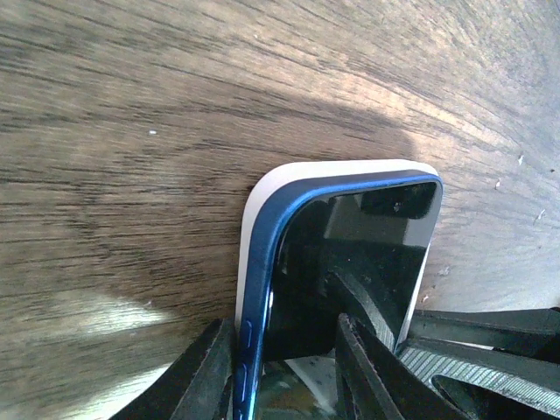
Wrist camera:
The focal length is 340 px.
The surface at [311, 75] sits nine centimetres from the camera.
The Euclidean distance from the surface at [55, 296] to the surface at [528, 101] measures twenty-one centimetres.
The distance from the camera to the surface at [55, 296] is seven centimetres.
The estimated depth of the surface at [45, 318] from the camera is seven centimetres.
The surface at [381, 59] appears at a camera distance of ten centimetres.
Depth comparison of the surface at [528, 101] and the surface at [23, 396]: the farther is the surface at [528, 101].
The surface at [311, 75] lies at a distance from the surface at [191, 183] of about four centimetres.
Taking depth into account, the surface at [381, 59] and the surface at [45, 318] are eleven centimetres apart.
